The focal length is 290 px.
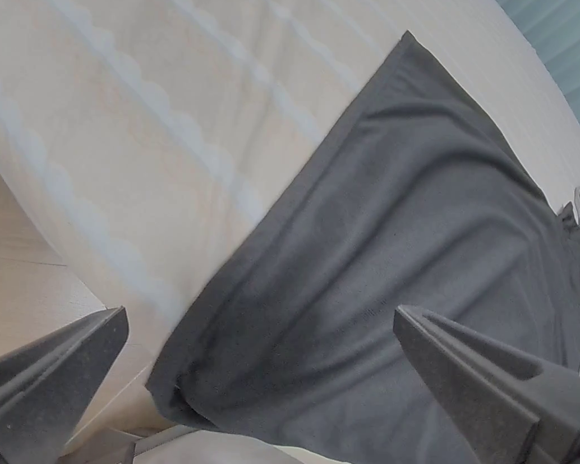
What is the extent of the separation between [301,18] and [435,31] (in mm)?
271

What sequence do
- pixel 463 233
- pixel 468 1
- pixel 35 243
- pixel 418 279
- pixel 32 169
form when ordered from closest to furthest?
pixel 32 169, pixel 418 279, pixel 463 233, pixel 35 243, pixel 468 1

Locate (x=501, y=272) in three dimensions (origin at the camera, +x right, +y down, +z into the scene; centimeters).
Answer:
(21.7, 4.9, 27.0)

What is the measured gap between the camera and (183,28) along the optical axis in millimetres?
166

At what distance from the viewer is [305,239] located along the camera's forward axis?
175 millimetres

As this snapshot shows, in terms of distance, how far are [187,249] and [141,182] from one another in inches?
1.76

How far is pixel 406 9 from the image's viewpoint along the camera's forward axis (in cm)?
32.9

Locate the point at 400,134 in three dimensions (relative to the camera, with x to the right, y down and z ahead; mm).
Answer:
(97, -80, 233)

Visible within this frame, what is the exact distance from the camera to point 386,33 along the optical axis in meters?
0.281

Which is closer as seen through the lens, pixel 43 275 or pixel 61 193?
pixel 61 193

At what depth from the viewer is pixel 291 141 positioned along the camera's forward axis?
0.191 metres

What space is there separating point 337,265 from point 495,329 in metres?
0.197

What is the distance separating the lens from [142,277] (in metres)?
0.142

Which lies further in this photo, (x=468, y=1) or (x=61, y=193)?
(x=468, y=1)

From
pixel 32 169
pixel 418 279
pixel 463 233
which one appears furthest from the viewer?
pixel 463 233

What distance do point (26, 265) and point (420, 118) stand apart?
640 millimetres

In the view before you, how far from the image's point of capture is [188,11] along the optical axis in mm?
169

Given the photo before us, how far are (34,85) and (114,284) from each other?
0.128m

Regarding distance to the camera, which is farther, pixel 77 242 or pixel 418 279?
pixel 418 279

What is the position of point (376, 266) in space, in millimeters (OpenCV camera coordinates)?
(57, 23, 192)

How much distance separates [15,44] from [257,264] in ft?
0.687

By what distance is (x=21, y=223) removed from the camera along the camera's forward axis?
407 mm

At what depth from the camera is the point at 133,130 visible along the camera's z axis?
144 millimetres
